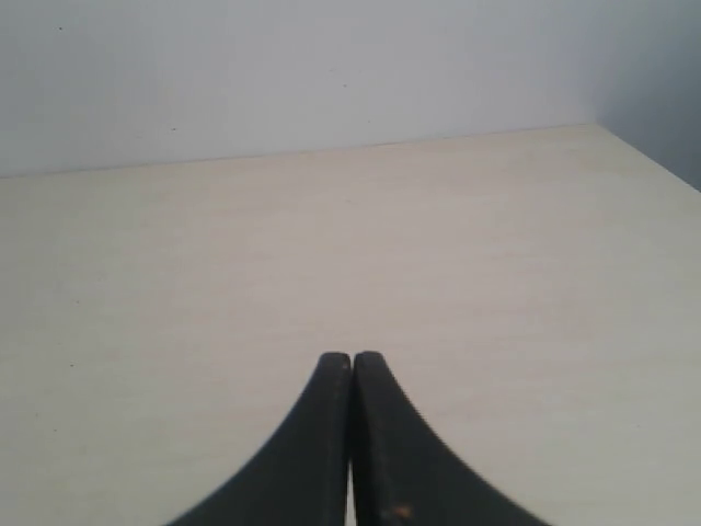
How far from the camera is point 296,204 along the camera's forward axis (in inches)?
22.51

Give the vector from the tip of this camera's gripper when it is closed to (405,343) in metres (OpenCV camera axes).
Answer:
(0.042, 0.042, 0.270)

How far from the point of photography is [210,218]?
1.810 feet

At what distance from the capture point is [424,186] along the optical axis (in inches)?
23.39

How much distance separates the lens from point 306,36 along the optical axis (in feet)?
1.976

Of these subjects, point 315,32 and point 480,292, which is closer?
point 480,292

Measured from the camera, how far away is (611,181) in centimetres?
58.7

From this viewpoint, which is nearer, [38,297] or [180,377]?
[180,377]

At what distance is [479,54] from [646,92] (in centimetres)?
23.9

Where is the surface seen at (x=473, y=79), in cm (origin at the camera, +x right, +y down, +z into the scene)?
(15.1, -19.7, 65.8)

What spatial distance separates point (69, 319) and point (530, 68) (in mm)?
566

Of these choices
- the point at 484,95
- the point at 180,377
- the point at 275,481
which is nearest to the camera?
the point at 275,481

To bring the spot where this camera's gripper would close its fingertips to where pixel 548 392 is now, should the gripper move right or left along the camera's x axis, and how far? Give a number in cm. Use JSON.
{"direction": "right", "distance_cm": 12.8}

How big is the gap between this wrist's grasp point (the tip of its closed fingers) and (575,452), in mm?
250

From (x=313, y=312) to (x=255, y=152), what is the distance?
0.318 meters

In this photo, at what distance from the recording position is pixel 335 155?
0.672m

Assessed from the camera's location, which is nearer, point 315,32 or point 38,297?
point 38,297

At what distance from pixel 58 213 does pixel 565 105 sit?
2.011ft

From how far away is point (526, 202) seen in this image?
555 mm

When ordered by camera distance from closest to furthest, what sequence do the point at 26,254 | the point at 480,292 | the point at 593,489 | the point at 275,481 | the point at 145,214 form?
the point at 275,481
the point at 593,489
the point at 480,292
the point at 26,254
the point at 145,214

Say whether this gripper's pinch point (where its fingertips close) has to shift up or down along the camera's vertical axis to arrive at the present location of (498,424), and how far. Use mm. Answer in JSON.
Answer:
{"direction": "down", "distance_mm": 79}

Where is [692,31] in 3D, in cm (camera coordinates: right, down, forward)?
(41.4, -25.4, 65.5)

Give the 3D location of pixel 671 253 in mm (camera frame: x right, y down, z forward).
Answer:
(279, 10, 471)

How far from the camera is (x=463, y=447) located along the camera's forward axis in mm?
318

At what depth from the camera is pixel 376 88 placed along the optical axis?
64.8 centimetres

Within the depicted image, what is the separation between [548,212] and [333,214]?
21.4 centimetres

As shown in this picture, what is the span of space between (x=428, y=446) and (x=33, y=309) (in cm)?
44.7
